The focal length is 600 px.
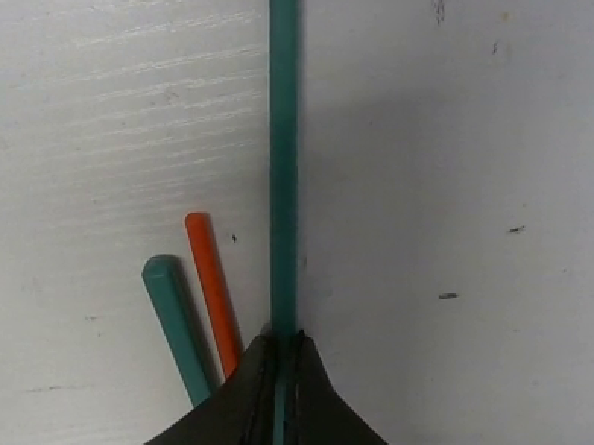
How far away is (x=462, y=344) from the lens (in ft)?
0.479

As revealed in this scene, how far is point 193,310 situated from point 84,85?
5.6 centimetres

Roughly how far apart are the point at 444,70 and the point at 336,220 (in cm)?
3.7

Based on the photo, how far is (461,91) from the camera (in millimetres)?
116

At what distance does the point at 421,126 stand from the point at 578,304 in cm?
6.1

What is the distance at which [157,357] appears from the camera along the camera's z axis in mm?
150

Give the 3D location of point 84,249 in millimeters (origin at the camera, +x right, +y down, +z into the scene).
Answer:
(-48, 6, 135)

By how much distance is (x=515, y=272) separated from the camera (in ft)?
0.443

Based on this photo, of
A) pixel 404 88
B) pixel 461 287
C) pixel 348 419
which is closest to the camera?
pixel 348 419

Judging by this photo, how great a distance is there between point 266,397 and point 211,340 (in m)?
0.050

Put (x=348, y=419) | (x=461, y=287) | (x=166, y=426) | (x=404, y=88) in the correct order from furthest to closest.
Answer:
(x=166, y=426), (x=461, y=287), (x=404, y=88), (x=348, y=419)

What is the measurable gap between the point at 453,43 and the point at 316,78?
0.084 ft

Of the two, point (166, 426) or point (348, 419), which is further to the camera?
point (166, 426)

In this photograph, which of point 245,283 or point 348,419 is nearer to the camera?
point 348,419

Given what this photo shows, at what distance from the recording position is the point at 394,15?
0.109 meters

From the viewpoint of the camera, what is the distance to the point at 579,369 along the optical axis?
150 mm

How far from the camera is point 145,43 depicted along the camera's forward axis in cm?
11.3

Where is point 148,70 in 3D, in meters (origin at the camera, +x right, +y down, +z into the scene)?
(-0.028, -0.028, 0.115)

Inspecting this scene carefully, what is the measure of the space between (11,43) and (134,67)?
0.88 inches

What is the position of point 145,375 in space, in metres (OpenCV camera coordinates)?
(-0.040, 0.040, 0.153)

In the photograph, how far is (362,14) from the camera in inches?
4.30

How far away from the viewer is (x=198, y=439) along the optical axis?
0.080 metres
